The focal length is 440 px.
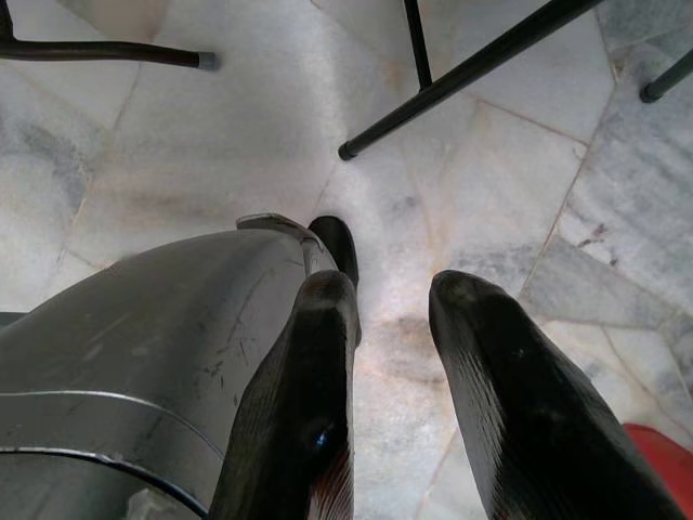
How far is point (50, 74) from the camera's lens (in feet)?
2.163

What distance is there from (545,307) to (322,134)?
1.365ft

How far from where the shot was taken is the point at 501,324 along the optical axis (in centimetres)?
7.1

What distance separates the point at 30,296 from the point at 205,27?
48.9 cm

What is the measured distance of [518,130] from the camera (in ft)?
2.070

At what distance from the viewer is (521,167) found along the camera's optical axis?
0.633m

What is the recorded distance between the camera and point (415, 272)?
0.640 m

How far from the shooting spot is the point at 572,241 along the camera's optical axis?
63.6 centimetres

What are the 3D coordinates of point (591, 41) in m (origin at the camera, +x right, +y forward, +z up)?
(0.357, 0.626, 0.306)

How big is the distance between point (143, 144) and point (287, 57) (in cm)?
25.2

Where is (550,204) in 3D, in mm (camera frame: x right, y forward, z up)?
(301, 634, 72)

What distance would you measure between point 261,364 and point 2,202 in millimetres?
794

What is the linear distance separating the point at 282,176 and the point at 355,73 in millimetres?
185

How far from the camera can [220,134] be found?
2.121 ft

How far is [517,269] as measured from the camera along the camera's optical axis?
63.8 centimetres

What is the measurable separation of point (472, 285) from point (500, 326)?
14mm

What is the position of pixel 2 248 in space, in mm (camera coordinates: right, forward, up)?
(-529, 670, 7)

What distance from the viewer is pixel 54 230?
2.179 feet
